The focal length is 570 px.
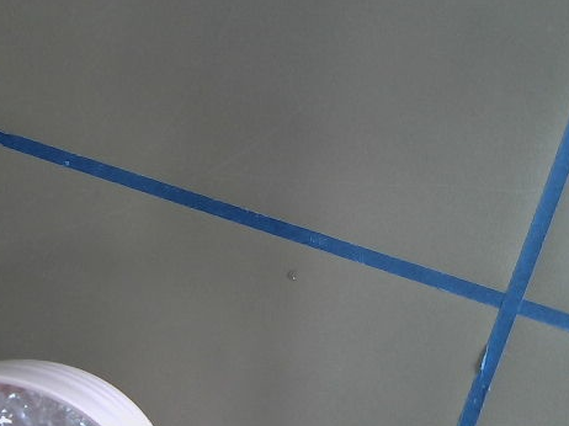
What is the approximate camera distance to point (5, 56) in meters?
0.356

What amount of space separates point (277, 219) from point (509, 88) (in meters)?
0.158

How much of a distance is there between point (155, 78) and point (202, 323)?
0.159 metres

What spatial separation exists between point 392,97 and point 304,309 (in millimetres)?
141

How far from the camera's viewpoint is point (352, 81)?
1.125ft

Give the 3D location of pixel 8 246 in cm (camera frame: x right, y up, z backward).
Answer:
(-18.3, -2.2, -37.1)

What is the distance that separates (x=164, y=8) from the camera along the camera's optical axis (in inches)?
13.61

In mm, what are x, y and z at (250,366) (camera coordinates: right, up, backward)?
(-22, -97, -368)

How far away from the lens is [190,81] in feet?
1.148

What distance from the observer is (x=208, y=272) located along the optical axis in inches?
14.30

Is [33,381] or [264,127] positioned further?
[264,127]

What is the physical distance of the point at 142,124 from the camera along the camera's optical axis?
355 mm

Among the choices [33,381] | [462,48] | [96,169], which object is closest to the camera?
[33,381]

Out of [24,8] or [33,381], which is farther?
[24,8]

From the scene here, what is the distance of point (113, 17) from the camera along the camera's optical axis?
0.348m

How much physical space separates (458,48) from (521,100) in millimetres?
48

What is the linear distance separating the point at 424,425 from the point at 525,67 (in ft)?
0.740

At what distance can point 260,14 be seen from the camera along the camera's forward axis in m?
0.342

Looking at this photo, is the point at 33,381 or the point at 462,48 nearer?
the point at 33,381

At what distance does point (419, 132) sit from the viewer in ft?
1.128

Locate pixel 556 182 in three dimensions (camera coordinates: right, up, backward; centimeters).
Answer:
(16.0, 1.8, -34.2)

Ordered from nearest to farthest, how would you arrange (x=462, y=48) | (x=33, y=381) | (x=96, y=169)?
1. (x=33, y=381)
2. (x=462, y=48)
3. (x=96, y=169)
